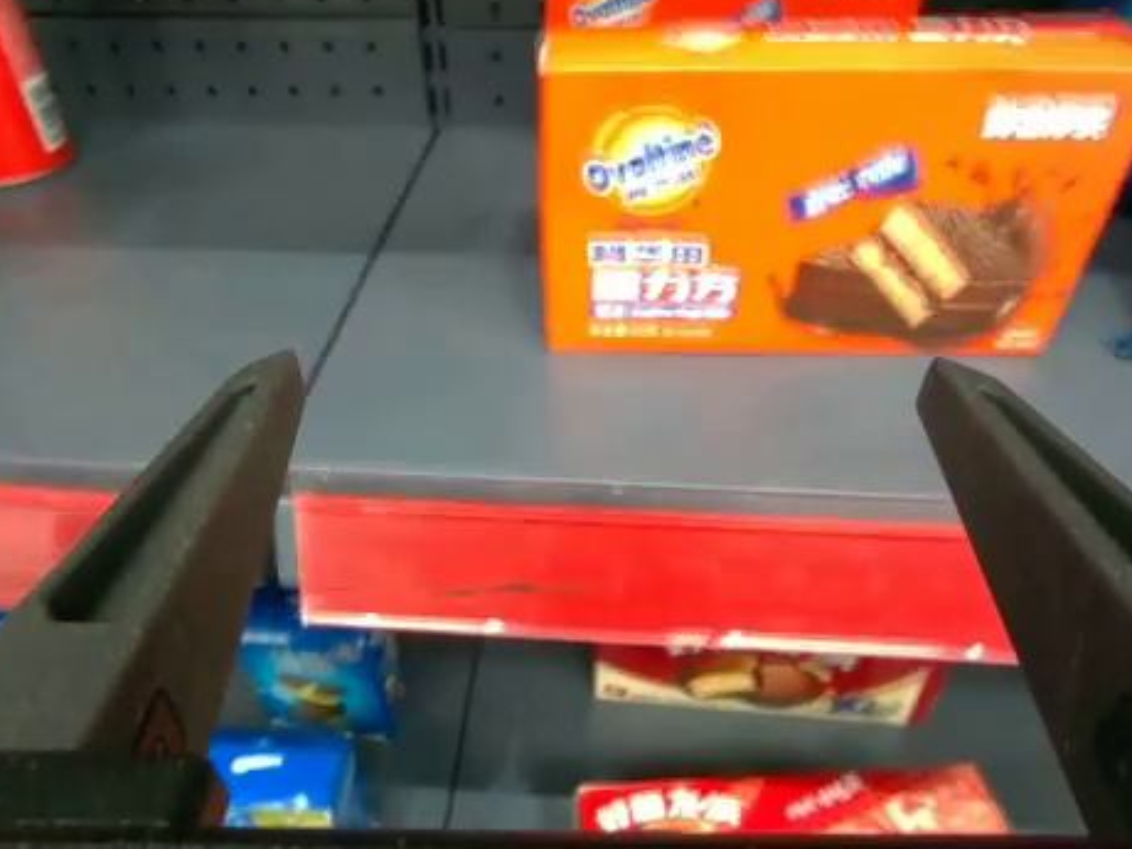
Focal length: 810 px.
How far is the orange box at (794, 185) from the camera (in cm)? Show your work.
Physical size ≈ 17.9 cm
Edges: (540, 185), (1118, 185)
Size in the image = 1118 − 540 = 578 px
Depth = focal length × physical size / size in the image = 810 × 17.9 / 578 = 25.1 cm
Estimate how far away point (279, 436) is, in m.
0.11
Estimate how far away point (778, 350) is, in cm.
29.3
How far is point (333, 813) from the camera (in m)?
0.46
